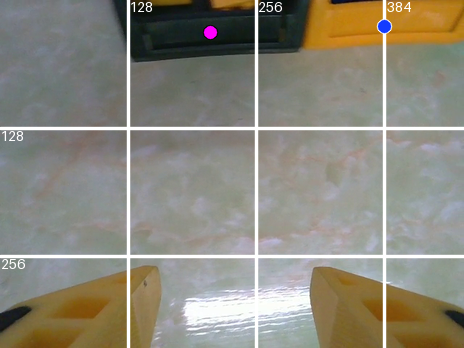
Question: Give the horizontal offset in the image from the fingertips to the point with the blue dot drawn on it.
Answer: 10.0 centimeters right

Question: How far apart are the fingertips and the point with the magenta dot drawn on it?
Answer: 15.5 centimeters

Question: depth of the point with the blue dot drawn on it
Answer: 19.3 centimeters

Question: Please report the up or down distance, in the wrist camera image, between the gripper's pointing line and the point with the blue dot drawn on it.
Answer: 6.6 centimeters up

